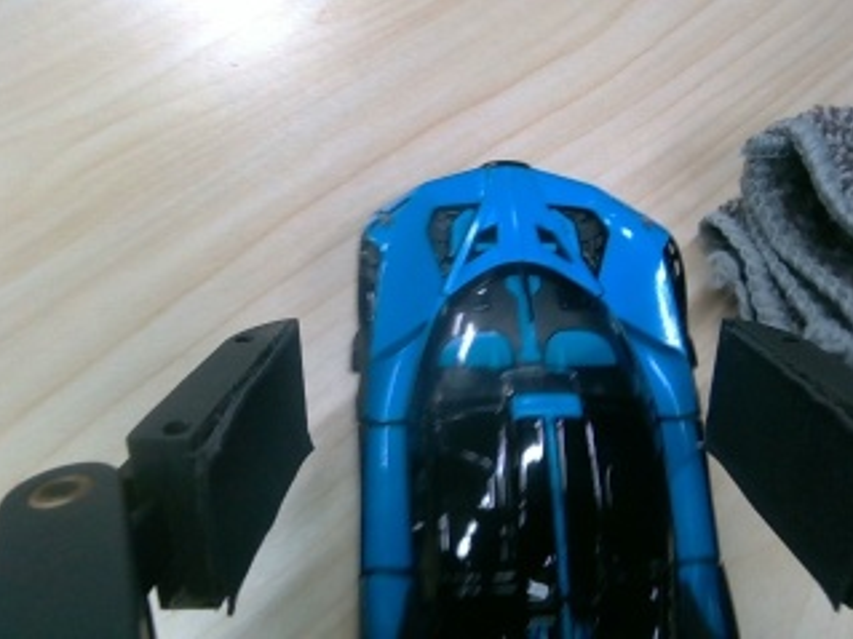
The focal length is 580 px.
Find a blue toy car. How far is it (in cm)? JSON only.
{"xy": [541, 538], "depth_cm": 8.7}
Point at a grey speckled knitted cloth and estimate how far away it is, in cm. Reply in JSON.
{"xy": [851, 172], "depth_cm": 12.0}
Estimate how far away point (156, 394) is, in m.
0.126
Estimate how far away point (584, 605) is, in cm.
8.5
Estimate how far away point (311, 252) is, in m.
0.141
